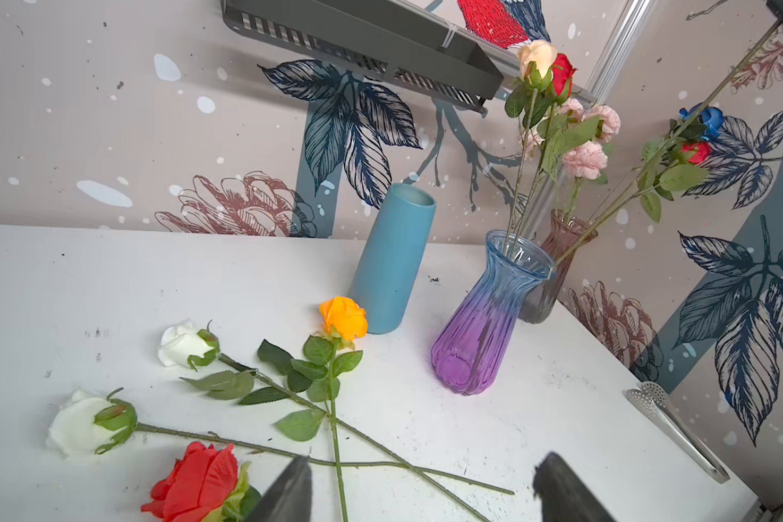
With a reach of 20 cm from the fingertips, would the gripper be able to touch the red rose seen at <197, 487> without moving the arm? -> no
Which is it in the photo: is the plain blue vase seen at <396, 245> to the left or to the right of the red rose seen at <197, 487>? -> right
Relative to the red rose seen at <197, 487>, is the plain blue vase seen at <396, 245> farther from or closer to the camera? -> farther
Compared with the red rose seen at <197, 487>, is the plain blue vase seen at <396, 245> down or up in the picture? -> up
